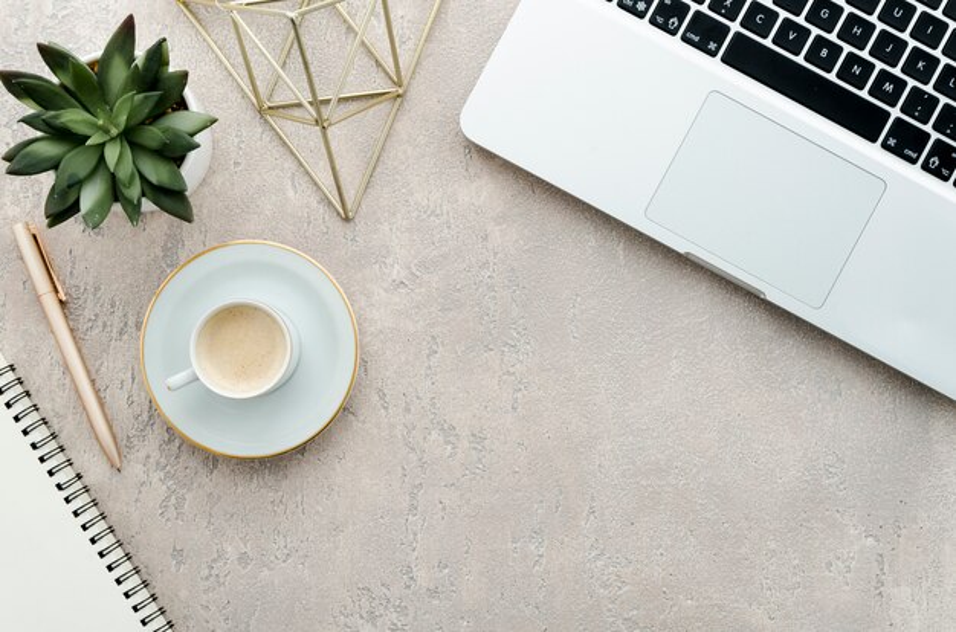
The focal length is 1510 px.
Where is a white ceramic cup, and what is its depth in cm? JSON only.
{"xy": [239, 394], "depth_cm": 79.8}
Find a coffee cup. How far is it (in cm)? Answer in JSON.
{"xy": [240, 351], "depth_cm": 81.8}
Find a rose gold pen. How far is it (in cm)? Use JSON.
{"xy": [63, 333], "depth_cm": 84.5}
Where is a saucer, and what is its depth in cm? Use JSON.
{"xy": [289, 299], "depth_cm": 83.5}
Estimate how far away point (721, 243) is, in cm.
81.5
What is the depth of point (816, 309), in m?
0.812
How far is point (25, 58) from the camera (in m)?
0.856
